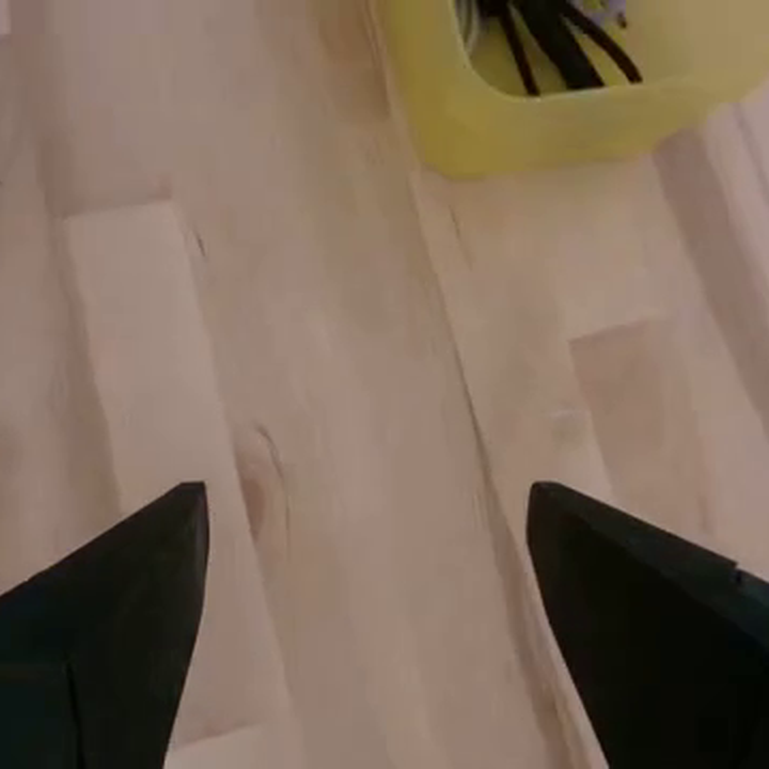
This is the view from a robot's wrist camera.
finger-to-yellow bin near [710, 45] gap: 25.6 cm
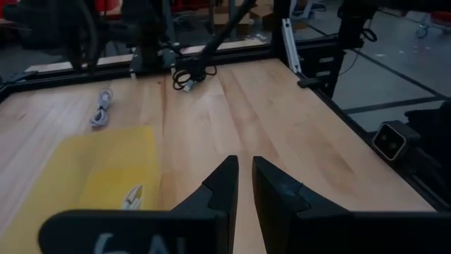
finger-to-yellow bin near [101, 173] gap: 32.4 cm
